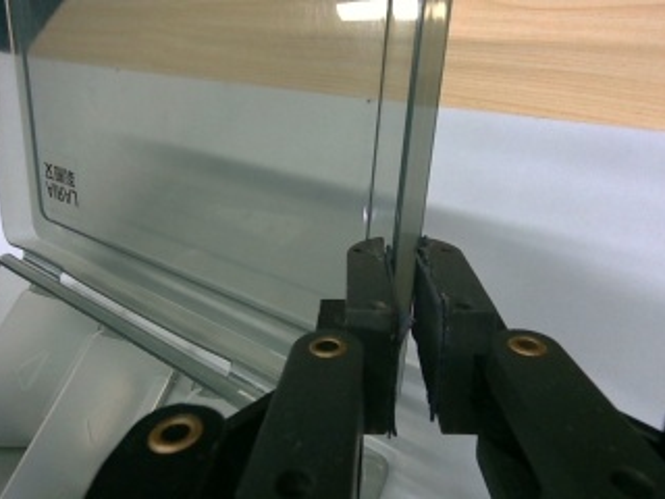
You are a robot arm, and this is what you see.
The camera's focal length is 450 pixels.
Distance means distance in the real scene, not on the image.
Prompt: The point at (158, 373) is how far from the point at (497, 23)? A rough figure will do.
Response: 220 millimetres

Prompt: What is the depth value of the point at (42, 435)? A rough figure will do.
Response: 148 millimetres

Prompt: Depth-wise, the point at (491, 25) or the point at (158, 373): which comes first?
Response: the point at (158, 373)

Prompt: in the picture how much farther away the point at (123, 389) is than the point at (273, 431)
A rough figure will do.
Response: 112 millimetres

